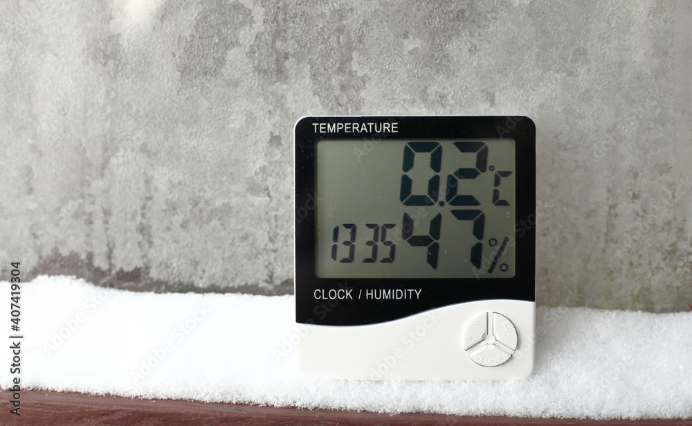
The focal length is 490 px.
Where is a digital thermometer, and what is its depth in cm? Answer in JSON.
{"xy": [415, 246], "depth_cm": 20.5}
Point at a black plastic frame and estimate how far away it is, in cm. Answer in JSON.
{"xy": [429, 288], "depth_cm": 20.3}
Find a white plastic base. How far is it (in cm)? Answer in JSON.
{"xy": [418, 345], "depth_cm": 20.0}
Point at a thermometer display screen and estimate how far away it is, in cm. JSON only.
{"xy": [416, 208], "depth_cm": 20.5}
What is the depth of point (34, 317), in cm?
24.2
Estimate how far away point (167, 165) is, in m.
0.255
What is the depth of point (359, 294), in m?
0.204
